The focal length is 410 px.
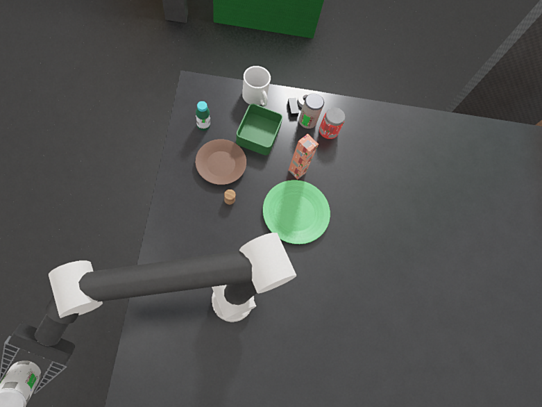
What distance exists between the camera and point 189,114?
1.423 m

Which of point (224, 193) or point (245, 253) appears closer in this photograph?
point (245, 253)

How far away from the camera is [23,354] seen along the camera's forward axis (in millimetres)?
1929

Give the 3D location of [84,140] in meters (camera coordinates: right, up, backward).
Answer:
(-1.080, 0.363, -2.366)

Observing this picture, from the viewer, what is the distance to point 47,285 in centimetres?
205.4

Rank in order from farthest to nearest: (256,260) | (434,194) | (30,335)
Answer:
(434,194), (30,335), (256,260)

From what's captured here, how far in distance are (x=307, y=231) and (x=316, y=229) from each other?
0.097 ft

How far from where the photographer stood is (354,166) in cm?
142.2

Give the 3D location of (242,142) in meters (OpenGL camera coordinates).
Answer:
(-0.095, 0.205, -1.371)

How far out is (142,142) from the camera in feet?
7.890

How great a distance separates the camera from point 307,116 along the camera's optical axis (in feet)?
4.557

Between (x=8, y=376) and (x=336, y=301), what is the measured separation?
2.841 feet

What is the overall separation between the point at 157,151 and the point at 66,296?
1.610 m

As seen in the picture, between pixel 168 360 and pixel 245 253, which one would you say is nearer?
pixel 245 253

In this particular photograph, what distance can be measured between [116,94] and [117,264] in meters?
1.066

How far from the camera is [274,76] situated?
2688 mm

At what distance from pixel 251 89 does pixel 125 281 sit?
2.586 feet

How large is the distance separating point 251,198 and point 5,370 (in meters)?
0.787

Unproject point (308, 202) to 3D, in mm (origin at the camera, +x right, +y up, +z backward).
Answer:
(123, 4, -1348)

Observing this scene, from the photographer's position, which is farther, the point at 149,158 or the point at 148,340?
the point at 149,158

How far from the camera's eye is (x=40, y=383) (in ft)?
3.166

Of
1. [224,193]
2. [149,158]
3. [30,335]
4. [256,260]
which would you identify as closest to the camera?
[256,260]

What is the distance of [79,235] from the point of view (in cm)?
216.4
